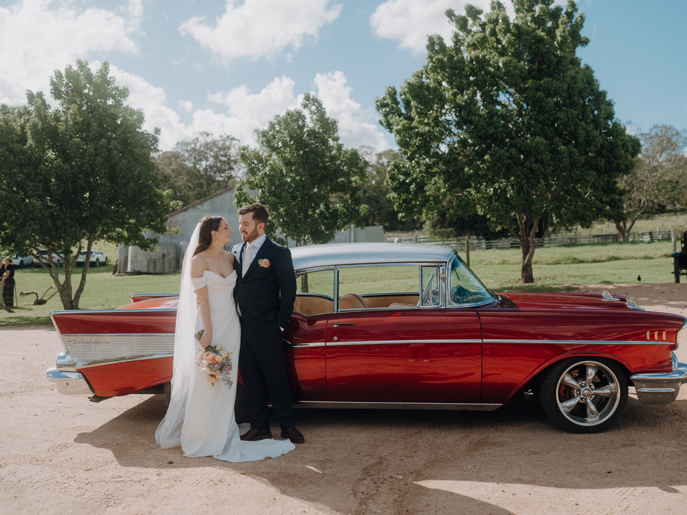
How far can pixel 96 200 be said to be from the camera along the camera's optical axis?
13.6 m

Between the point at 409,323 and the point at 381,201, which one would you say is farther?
the point at 381,201

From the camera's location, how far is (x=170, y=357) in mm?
4635

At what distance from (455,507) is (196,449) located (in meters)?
2.12

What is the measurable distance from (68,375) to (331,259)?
2567 millimetres

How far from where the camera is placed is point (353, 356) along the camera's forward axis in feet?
14.6

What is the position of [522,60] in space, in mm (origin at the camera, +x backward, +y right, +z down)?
(-16112, 5623, -6171)

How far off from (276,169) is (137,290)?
913 cm

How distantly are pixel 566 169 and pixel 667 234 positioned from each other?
39.9 m

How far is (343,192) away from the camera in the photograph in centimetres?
1629

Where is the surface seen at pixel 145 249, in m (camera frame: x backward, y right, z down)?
(-15.86, -5.97, -0.23)

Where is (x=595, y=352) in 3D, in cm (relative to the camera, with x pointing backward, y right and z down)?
(-431, 212, 80)

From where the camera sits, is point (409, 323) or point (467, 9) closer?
point (409, 323)

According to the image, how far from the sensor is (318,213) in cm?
1606

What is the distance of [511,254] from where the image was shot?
112 ft

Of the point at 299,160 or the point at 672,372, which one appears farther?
the point at 299,160

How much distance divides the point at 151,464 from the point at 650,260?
90.3 feet

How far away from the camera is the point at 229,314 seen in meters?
4.42

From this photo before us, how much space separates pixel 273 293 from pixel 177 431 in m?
1.43

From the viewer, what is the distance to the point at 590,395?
4402mm

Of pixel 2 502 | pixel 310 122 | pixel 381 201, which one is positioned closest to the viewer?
pixel 2 502

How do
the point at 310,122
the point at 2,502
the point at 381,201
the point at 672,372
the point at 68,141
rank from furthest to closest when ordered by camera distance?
the point at 381,201, the point at 310,122, the point at 68,141, the point at 672,372, the point at 2,502

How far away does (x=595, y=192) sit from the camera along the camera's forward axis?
16.2m
